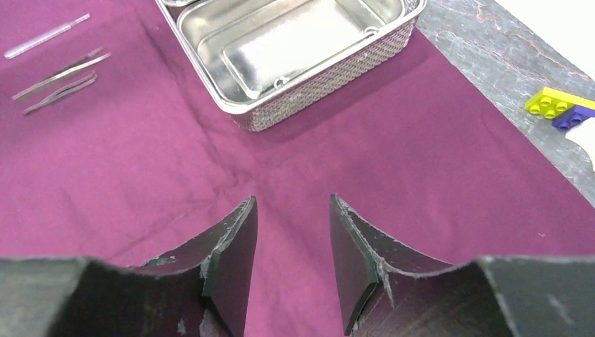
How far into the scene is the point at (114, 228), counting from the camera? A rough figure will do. Roughly 32 cm
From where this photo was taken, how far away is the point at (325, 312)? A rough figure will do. Roughly 28 cm
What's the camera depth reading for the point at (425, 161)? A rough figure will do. Roughly 33 cm
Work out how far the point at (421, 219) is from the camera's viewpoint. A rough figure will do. Roughly 31 cm
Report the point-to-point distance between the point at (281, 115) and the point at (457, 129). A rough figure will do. Roughly 20 cm
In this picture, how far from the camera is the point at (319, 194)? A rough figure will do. Roughly 32 cm
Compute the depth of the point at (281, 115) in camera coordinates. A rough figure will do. Roughly 34 cm
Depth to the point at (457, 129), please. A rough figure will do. Roughly 34 cm
